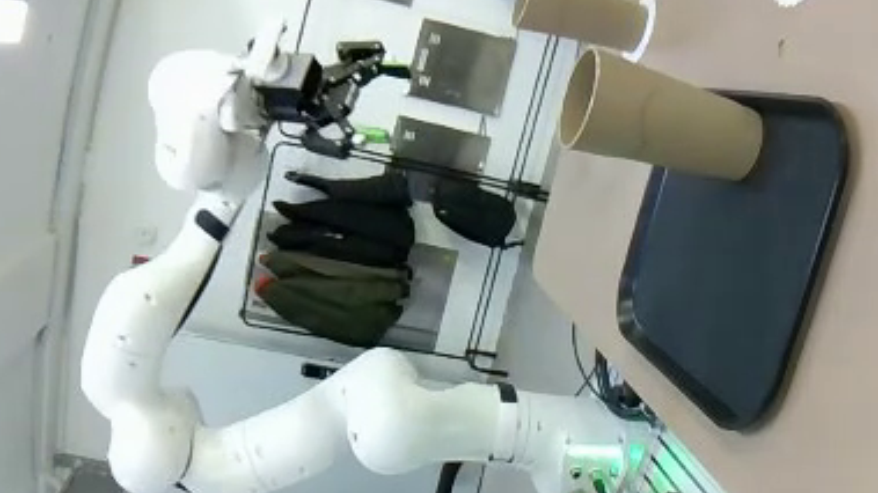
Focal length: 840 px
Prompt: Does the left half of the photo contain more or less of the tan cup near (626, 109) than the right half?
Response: less

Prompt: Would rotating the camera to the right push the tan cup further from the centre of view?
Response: no

